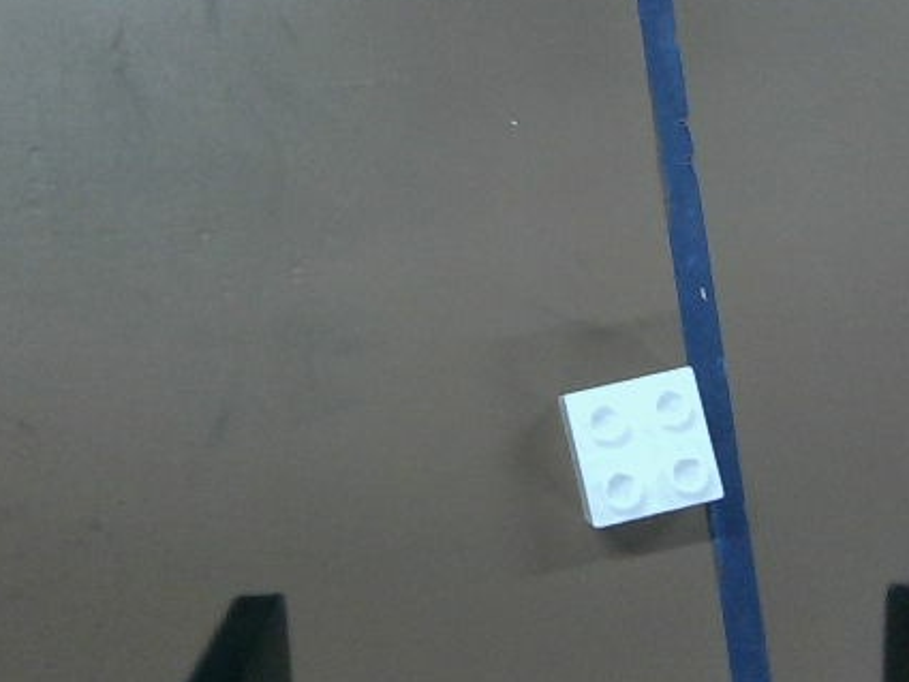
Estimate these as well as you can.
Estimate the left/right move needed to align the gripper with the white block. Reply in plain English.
The left-right offset of the white block with respect to the end effector is 2.0 cm to the right.
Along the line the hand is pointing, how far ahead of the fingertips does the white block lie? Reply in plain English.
The axial distance from the jaws to the white block is 7.3 cm.
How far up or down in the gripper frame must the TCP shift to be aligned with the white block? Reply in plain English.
The gripper's vertical error to the white block, expressed in its own frame, is 0.4 cm up.
